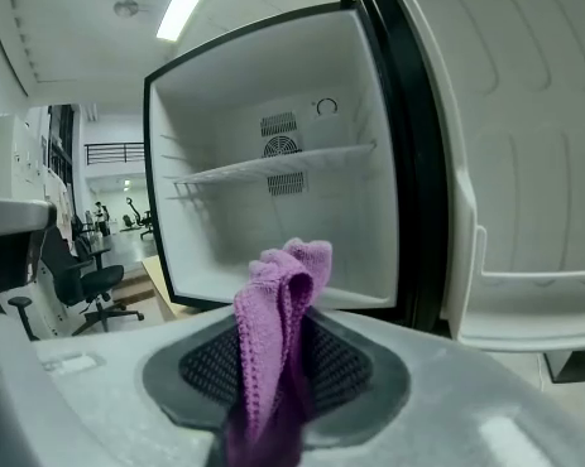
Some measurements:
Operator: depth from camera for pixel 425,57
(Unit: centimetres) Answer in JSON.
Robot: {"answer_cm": 11.0}
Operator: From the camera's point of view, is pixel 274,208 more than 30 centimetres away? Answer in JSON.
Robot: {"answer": true}
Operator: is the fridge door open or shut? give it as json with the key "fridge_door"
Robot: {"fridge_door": "open"}
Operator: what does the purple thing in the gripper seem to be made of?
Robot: soft fabric
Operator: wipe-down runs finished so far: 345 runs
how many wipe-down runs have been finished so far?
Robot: 345 runs have been finished so far.
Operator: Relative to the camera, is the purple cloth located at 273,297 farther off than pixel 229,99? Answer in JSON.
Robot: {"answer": false}
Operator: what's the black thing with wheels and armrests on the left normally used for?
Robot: sitting on
